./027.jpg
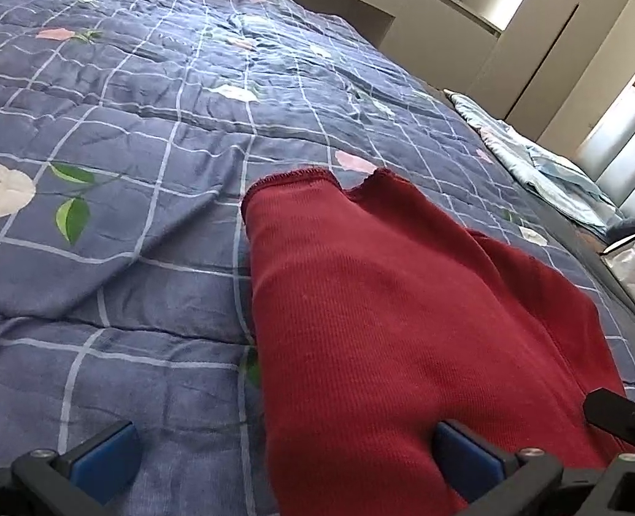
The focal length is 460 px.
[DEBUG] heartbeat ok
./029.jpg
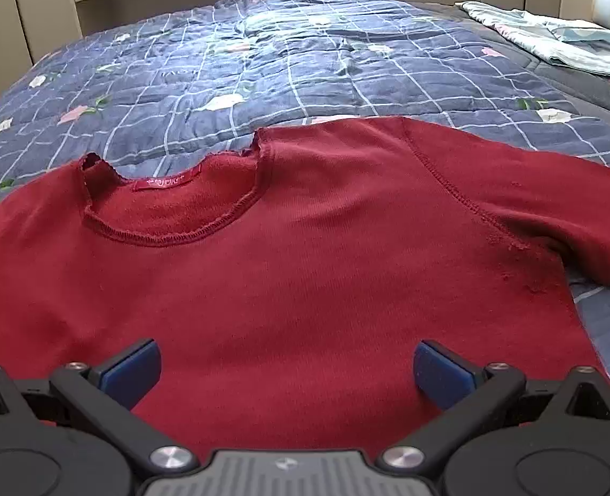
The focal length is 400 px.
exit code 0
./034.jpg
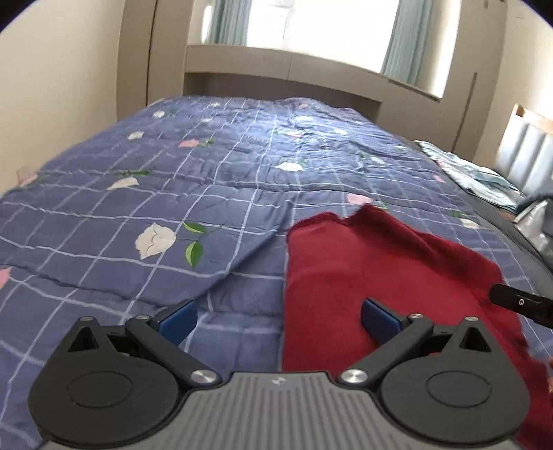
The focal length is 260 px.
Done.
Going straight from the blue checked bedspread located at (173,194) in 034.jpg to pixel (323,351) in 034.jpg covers 27.8 centimeters.
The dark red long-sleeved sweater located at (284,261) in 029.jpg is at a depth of 20.5 centimeters.
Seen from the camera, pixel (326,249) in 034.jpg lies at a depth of 19.5 centimeters.
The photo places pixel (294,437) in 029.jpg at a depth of 13.4 centimeters.
